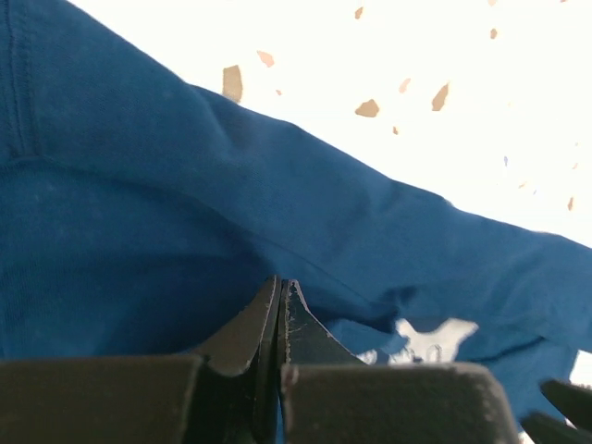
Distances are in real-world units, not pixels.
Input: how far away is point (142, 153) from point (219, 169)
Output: Straight line: 2.9 centimetres.
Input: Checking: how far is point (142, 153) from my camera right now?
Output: Around 12.9 centimetres.
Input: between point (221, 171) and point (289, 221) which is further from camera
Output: Point (289, 221), I'd say.
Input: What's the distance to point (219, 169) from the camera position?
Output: 14.5 centimetres from the camera.
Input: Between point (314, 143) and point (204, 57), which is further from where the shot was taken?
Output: Looks like point (314, 143).
